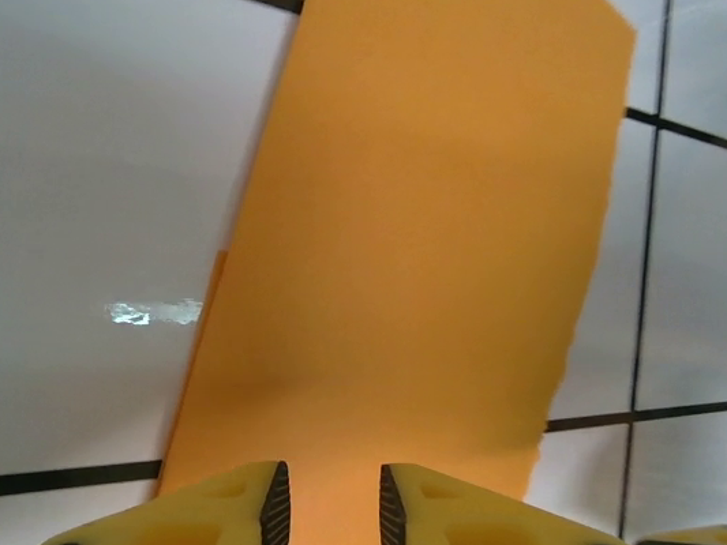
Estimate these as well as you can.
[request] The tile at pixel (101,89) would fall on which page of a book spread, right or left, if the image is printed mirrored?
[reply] right
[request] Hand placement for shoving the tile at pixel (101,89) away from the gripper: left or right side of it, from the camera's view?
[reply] right
